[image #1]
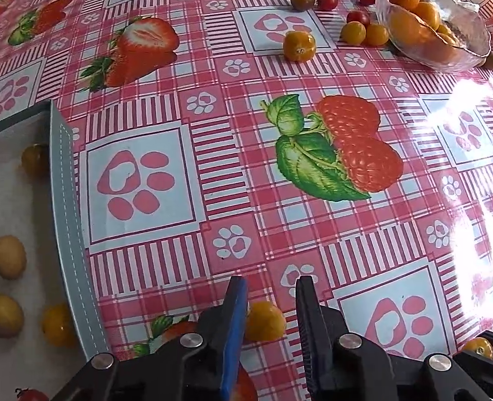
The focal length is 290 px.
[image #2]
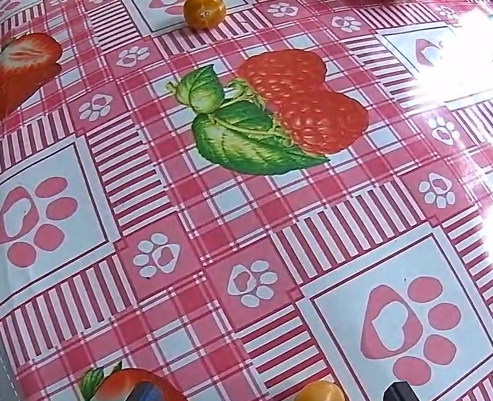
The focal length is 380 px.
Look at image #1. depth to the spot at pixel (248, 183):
16 cm
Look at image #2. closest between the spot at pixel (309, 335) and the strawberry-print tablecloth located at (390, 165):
the spot at pixel (309, 335)
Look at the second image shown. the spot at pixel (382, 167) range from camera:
17 cm
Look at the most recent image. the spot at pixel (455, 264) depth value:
15 cm
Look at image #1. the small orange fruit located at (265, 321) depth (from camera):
13 cm
